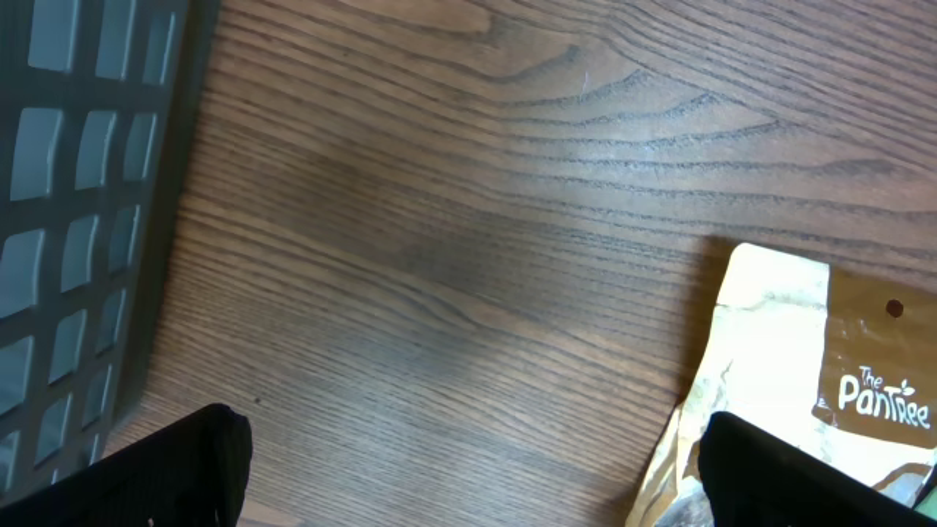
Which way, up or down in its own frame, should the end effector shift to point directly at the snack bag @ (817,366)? down
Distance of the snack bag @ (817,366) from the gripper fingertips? approx 193 millimeters
